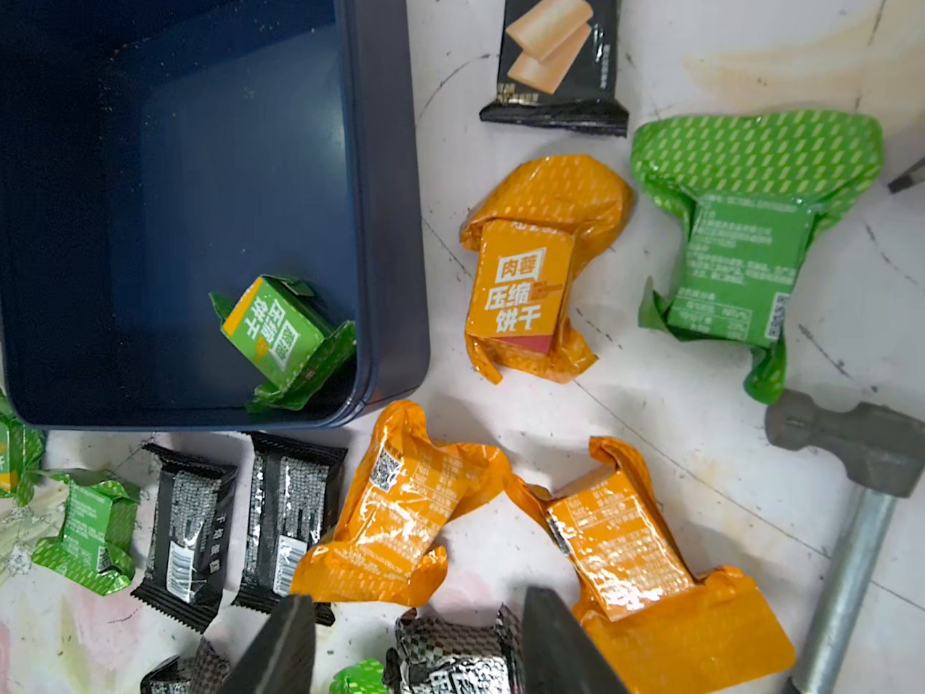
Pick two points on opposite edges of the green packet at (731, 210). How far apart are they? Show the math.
Actual size: about 7.4 cm
Edge pixels: (675, 336), (775, 113)
Size in pixels = sqrt((775 - 675)^2 + (336 - 113)^2) = 244 px
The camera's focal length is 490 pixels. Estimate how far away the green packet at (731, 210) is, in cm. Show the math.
Distance = focal length * actual size / size in pixels = 490 * 7.4 / 244 = 14.9 cm
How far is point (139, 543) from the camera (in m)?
0.28
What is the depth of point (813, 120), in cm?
15.1
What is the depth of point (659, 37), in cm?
17.4
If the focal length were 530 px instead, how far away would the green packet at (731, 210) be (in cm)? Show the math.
Distance = focal length * actual size / size in pixels = 530 * 7.4 / 244 = 16.1 cm
